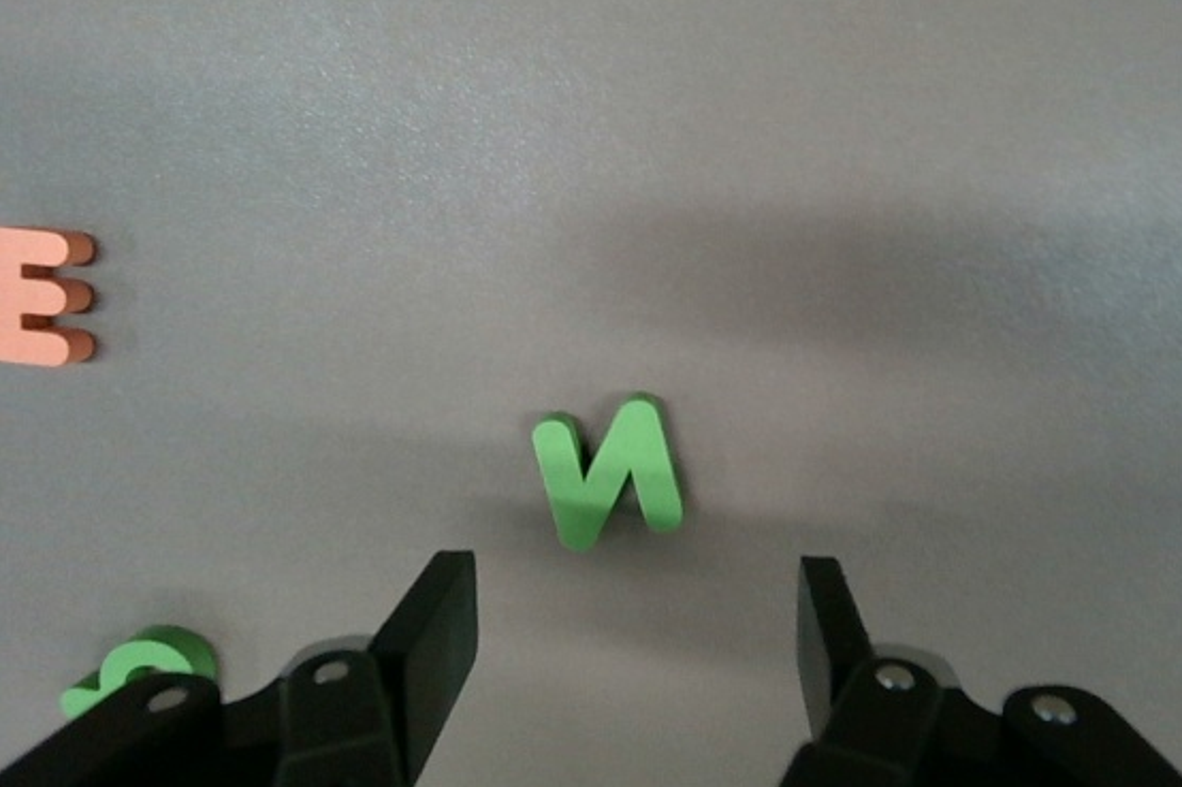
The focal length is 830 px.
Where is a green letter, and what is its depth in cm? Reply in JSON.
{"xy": [583, 498], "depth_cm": 19.2}
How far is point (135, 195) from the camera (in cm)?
19.2
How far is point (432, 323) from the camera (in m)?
0.19
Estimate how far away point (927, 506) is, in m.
0.20
